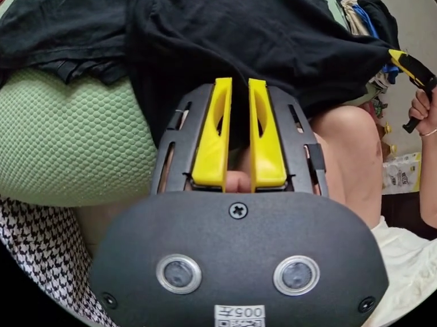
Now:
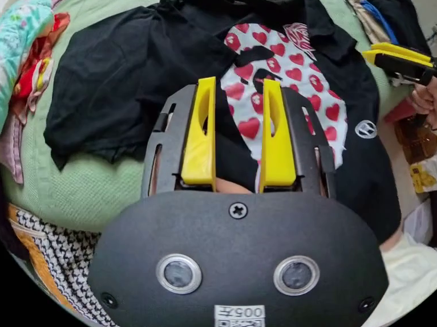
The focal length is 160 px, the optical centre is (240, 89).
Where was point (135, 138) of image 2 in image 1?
[111, 50]
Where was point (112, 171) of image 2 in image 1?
[63, 97]
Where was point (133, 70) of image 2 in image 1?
out of view
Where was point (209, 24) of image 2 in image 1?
out of view
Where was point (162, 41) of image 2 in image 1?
out of view
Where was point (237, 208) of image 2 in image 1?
on the gripper
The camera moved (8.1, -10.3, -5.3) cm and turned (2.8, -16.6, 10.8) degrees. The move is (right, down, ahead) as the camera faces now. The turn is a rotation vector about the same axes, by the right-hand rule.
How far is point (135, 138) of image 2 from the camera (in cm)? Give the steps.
In image 1: (111, 50)
Lens distortion: too large to triangulate
Depth by eye ≈ 25.1 cm
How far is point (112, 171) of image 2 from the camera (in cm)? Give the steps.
In image 1: (63, 97)
Lens distortion: too large to triangulate
Depth by eye ≈ 22.5 cm
